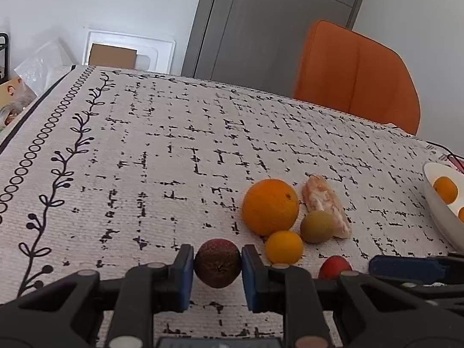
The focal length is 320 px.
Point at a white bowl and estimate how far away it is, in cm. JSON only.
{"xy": [448, 221], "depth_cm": 26.9}
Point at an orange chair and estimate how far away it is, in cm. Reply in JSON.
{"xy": [357, 76], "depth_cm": 82.4}
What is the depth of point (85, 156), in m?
0.25
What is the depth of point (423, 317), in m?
0.06
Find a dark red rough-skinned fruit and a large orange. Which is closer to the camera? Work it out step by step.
Dark red rough-skinned fruit: at (217, 262), depth ≈ 13.7 cm
Large orange: at (270, 207), depth ≈ 20.9 cm
Compare the depths: 13.7 < 20.9
Closer to the camera: dark red rough-skinned fruit
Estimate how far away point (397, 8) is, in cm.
123.7
